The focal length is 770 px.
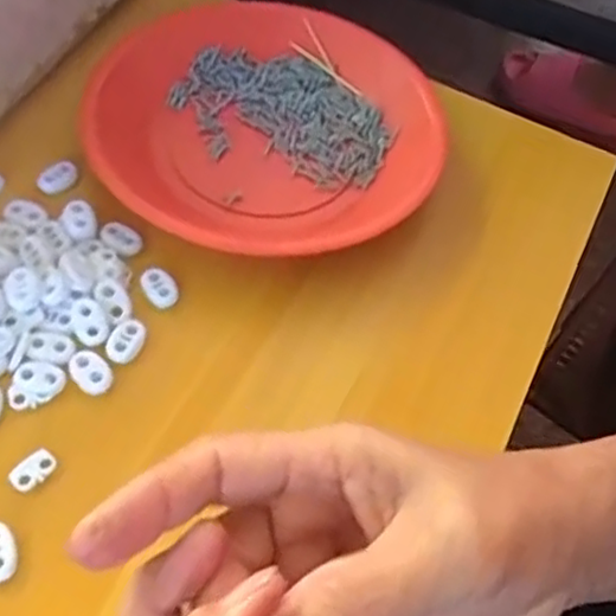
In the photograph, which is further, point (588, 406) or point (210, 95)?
point (588, 406)

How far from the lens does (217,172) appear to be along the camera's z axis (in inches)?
16.68

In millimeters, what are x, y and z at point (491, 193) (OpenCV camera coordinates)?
(109, -68, 459)

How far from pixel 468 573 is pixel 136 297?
0.721 ft

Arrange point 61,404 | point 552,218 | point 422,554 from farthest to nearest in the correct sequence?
point 552,218 → point 61,404 → point 422,554

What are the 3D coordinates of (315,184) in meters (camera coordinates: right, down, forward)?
(0.004, -0.069, 0.427)

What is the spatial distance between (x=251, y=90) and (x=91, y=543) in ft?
1.06

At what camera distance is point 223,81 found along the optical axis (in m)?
0.46

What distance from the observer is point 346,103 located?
0.46m

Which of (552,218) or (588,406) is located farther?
(588,406)

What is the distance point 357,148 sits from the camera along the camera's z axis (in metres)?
0.44

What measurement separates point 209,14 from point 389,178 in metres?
0.16

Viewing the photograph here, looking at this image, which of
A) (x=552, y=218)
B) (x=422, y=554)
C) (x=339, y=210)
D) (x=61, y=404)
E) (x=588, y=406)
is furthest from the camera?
(x=588, y=406)

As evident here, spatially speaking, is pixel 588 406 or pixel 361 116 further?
pixel 588 406

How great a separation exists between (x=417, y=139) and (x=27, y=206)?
21.4cm

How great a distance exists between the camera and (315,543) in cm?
23.8

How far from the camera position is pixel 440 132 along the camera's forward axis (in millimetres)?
433

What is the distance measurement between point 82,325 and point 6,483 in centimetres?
7.8

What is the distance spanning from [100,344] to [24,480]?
2.72 inches

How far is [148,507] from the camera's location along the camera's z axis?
0.684ft

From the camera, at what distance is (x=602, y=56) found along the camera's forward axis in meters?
0.66

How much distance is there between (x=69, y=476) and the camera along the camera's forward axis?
321 mm

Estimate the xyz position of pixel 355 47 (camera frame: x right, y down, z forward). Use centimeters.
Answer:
(2.9, -15.9, 46.9)
